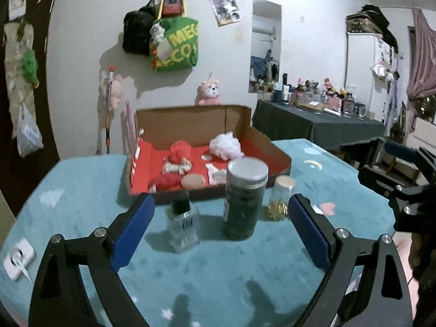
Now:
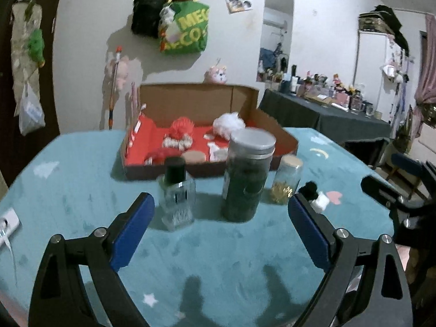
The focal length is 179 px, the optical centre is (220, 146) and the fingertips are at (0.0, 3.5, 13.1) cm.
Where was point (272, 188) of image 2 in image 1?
[269, 206]
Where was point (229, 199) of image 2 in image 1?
[229, 221]
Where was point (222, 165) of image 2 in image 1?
[221, 188]
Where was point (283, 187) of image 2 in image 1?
[278, 204]
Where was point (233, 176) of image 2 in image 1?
[232, 203]
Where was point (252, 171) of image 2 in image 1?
[249, 198]
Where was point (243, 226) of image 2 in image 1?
[244, 244]
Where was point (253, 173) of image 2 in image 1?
[250, 199]
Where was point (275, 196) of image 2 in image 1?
[272, 213]
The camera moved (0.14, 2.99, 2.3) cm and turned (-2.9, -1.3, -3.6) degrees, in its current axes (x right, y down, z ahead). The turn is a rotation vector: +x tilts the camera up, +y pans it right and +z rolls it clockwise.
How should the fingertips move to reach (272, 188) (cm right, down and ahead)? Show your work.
Same point in image 1: (269, 206)
Lens distortion: too large to triangulate
Depth by eye: about 29.5 cm
Right of the camera: about 9.1 cm
Down from the camera: about 7.3 cm
From the fingertips = (right, down, depth) - fingertips = (9.1, 7.3, 29.5) - (0.0, 3.5, 13.1) = (9.1, 3.8, 16.4) cm
Would closing now pinch that exact spot? no
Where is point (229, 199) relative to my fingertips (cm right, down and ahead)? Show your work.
Same point in image 1: (229, 221)
Lens distortion: too large to triangulate
Depth by eye: about 23.4 cm
Right of the camera: about 1.2 cm
Down from the camera: about 7.1 cm
From the fingertips = (right, down, depth) - fingertips = (1.2, 7.1, 23.4) - (0.0, 3.5, 13.1) = (1.2, 3.6, 10.3) cm
Would closing now pinch that exact spot? no
